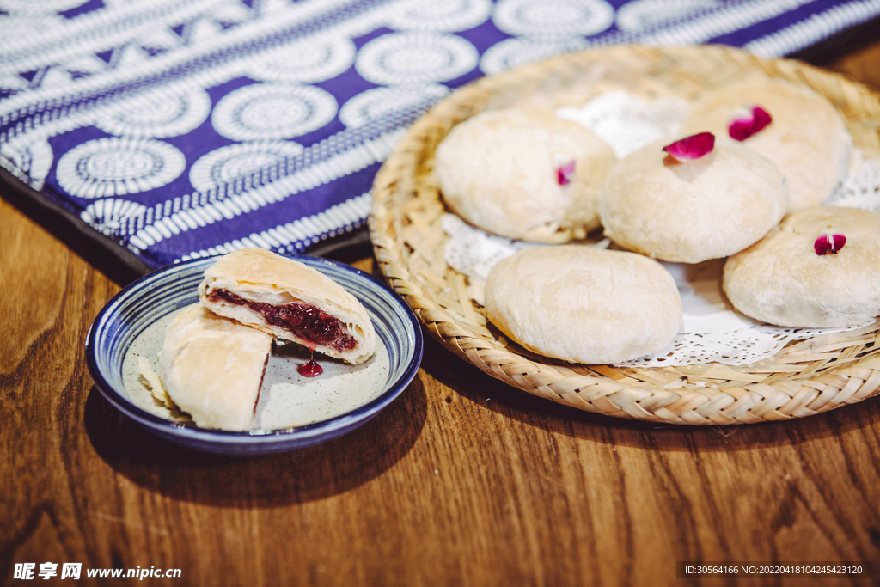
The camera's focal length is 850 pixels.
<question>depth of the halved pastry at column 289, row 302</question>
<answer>In camera coordinates, the halved pastry at column 289, row 302 has a depth of 31.5 centimeters.</answer>
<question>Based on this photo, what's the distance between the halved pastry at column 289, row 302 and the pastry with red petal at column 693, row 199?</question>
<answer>The direct distance between the halved pastry at column 289, row 302 and the pastry with red petal at column 693, row 199 works out to 16.8 centimeters.</answer>
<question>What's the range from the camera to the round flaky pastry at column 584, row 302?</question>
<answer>The distance between the lens and the round flaky pastry at column 584, row 302 is 32.3 centimeters.</answer>
